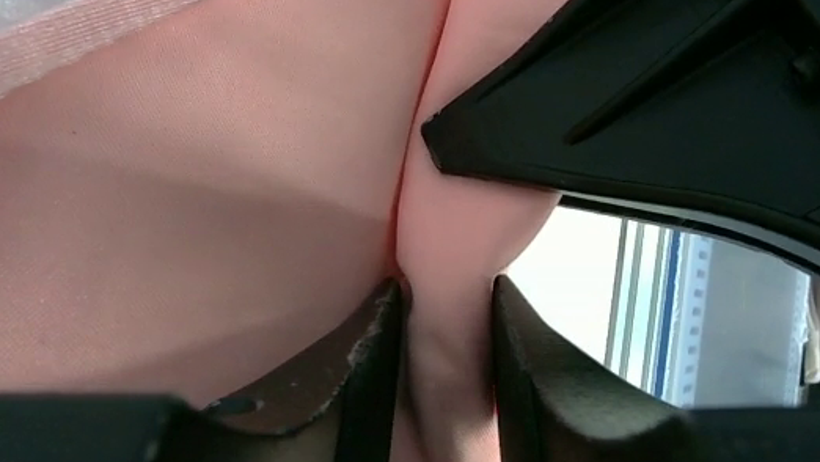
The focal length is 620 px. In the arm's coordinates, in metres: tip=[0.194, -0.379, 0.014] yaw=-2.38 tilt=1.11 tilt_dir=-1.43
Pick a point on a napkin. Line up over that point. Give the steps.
Napkin: at (445, 366)
Where the gripper would land: (438, 288)
Gap right in the image ≈ -0.007 m
Gap up in the image ≈ -0.016 m
Image right, in the arm's axes = (cos(yaw), sin(yaw)) = (cos(-2.38), sin(-2.38)) = (-0.724, -0.690)
Image up, in the arm's axes = (-sin(yaw), cos(yaw)) = (0.690, -0.724)
Move = gap right × image right + gap up × image up = -0.007 × (-0.724, -0.690) + (-0.016) × (0.690, -0.724) = (-0.006, 0.016) m
New position = tip + move = (0.194, -0.379) + (-0.006, 0.016) = (0.188, -0.363) m
Distance to move = √((-0.006)² + 0.016²) = 0.017 m
Lined up to begin with (within 0.02 m)? 0.017 < 0.02, so yes
